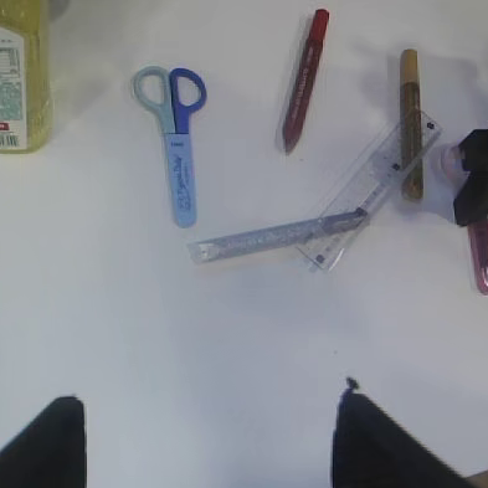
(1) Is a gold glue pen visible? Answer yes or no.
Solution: Yes
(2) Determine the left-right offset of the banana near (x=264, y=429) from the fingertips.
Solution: Can't see any banana
